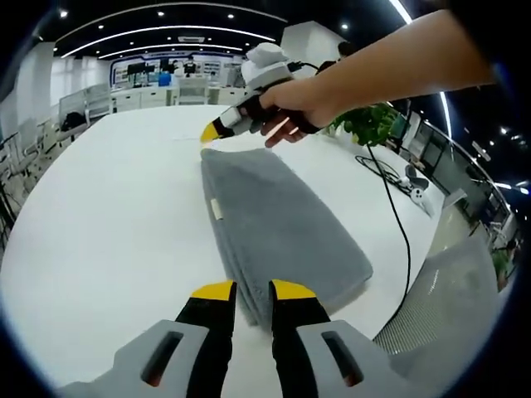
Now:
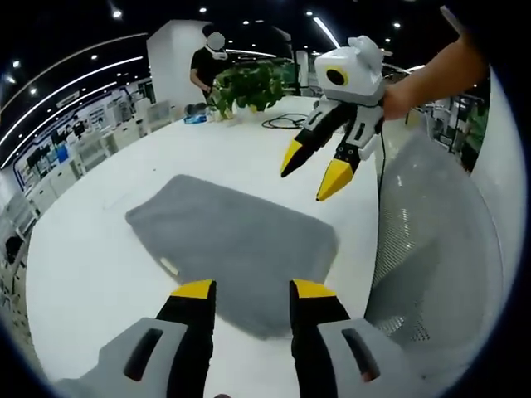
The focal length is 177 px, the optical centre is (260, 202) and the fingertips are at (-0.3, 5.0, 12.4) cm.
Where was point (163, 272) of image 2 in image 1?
[207, 212]
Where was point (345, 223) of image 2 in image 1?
[381, 275]
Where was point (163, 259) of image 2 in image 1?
[214, 200]
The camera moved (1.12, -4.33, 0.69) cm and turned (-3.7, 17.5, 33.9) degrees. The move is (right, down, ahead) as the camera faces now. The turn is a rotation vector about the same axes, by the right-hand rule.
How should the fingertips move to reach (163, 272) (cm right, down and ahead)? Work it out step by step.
In image 1: (207, 212)
Lens distortion: too large to triangulate
Depth ≈ 22.0 cm
Right of the camera ≈ -14.5 cm
Down from the camera ≈ 10.4 cm
From the fingertips = (right, down, depth) - fingertips = (-14.5, 10.4, 22.0) - (-0.3, 5.0, 12.4) = (-14.2, 5.4, 9.6) cm
Is that point where the fingertips would close? no
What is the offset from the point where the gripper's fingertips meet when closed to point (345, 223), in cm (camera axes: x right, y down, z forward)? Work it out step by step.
In image 1: (381, 275)
Lens distortion: too large to triangulate
Depth ≈ 27.4 cm
Right of the camera ≈ 14.4 cm
Down from the camera ≈ 3.6 cm
From the fingertips = (right, down, depth) - fingertips = (14.4, 3.6, 27.4) - (-0.3, 5.0, 12.4) = (14.7, -1.4, 15.0) cm
Is that point where the fingertips would close? no
